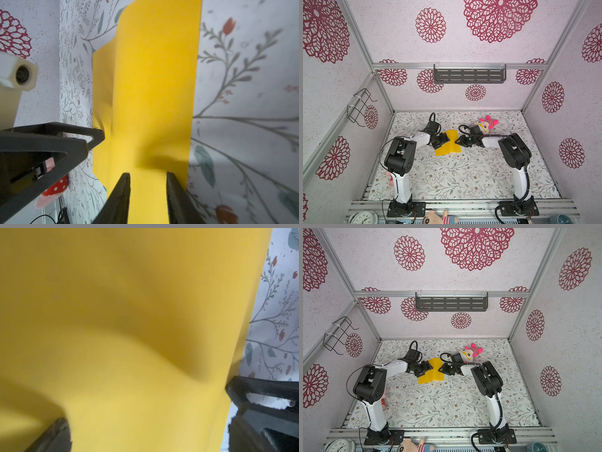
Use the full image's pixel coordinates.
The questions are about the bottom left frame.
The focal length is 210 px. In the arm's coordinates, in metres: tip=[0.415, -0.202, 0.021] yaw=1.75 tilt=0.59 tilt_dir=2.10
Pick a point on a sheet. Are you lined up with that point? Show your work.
Sheet: at (65, 273)
Where the gripper would land: (127, 401)
Error right in the picture ≈ -0.025 m
Error up in the picture ≈ 0.066 m
Picture right, in the arm's axes = (cos(yaw), sin(yaw)) = (cos(1.75), sin(1.75)) = (-0.178, 0.984)
Picture up, in the arm's axes = (-sin(yaw), cos(yaw)) = (-0.984, -0.178)
Move = error right * picture right + error up * picture up = -0.025 * (-0.178, 0.984) + 0.066 * (-0.984, -0.178) = (-0.060, -0.036) m
Target = tip + move = (0.415, -0.202) + (-0.060, -0.036) = (0.355, -0.238) m
Distance to move = sqrt((-0.060)^2 + (-0.036)^2) = 0.070 m
Lined up (within 0.02 m)? 0.070 >= 0.02, so no
